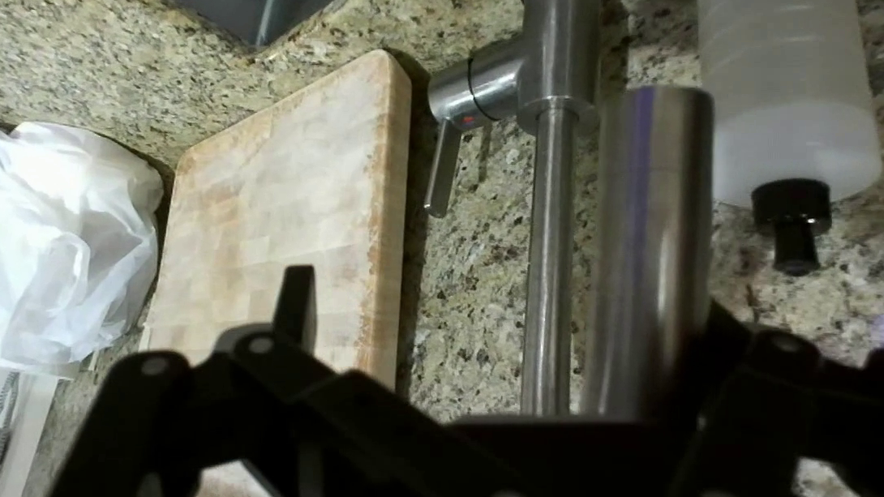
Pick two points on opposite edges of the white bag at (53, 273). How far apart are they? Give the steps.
Physical span ≈ 31.5 cm
Opposite edges: (48, 363), (64, 125)
Span in pixels = √((64 - 48)² + (363 - 125)²) = 239 px
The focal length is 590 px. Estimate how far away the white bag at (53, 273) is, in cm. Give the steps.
Distance from the camera = focal length · physical span / span in pixels = 590 · 31.5 / 239 = 77.8 cm
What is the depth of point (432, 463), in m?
0.08
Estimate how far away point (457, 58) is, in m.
0.49
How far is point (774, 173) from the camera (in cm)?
24.6
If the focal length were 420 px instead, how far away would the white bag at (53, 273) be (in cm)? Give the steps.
Distance from the camera = focal length · physical span / span in pixels = 420 · 31.5 / 239 = 55.4 cm
